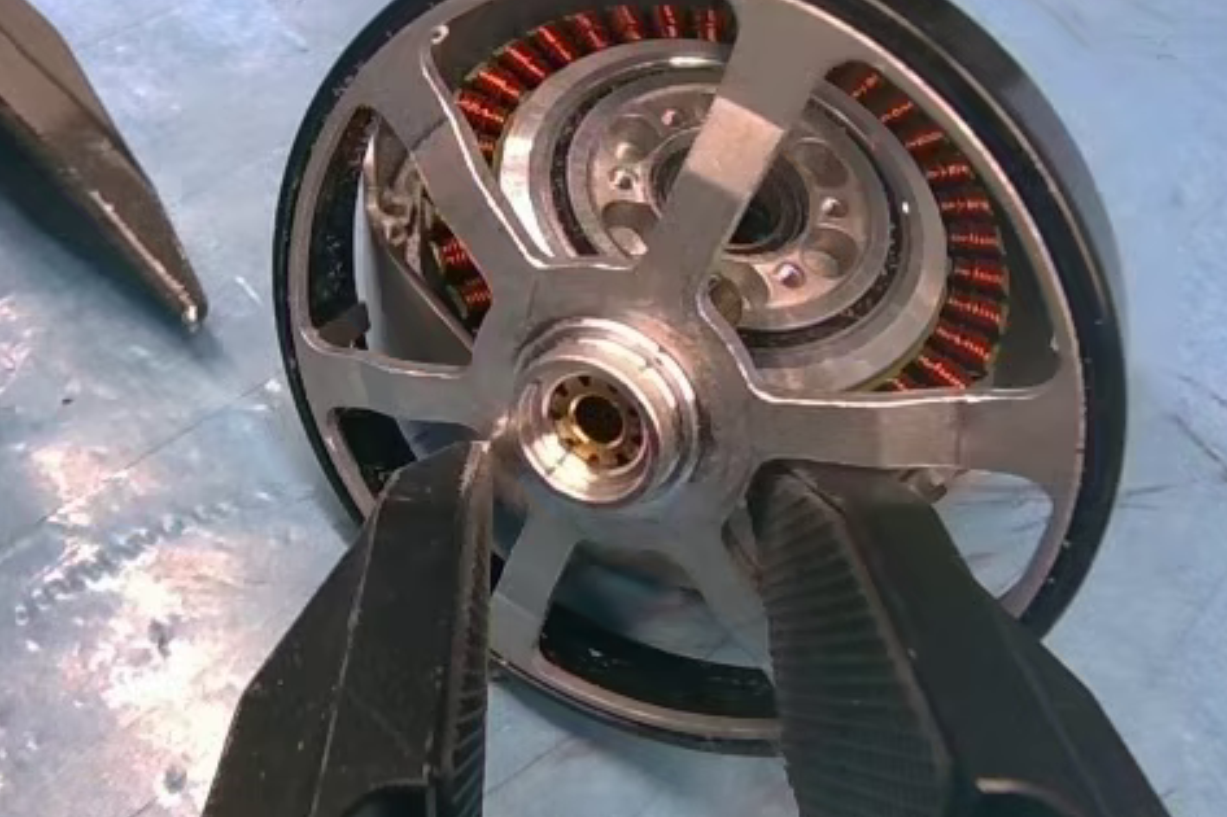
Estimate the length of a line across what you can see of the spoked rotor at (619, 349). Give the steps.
Actual span ≈ 8.7 cm
Edges: (327, 474), (1076, 155)
Span in pixels = √((1076 - 327)² + (474 - 155)²) = 814 px
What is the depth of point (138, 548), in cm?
13.0
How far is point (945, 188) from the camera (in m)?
0.089
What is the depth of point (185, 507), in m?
0.133
